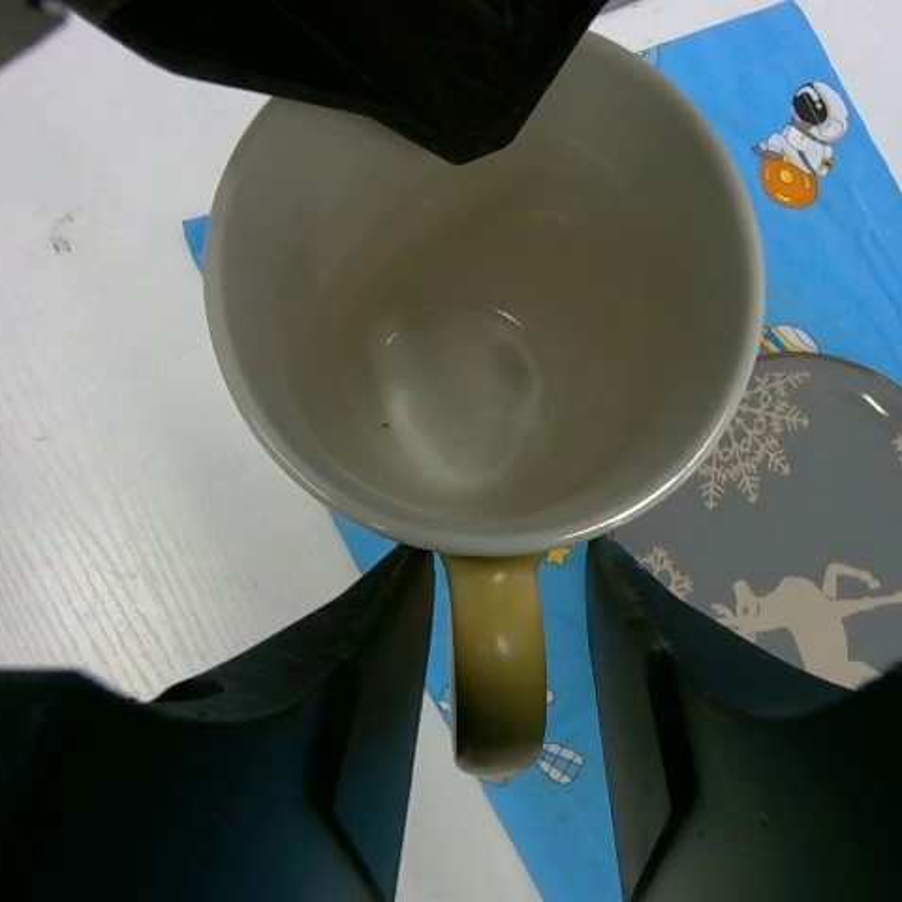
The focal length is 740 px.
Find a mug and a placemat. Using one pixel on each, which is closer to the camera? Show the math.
Mug: at (495, 352), depth ~ 16.2 cm
Placemat: at (861, 292), depth ~ 39.9 cm
Compare the depths: 16.2 < 39.9
Closer: mug
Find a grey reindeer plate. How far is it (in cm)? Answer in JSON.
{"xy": [833, 534], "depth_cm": 36.4}
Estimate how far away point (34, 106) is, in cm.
31.7
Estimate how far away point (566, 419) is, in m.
0.155
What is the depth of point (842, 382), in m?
0.367
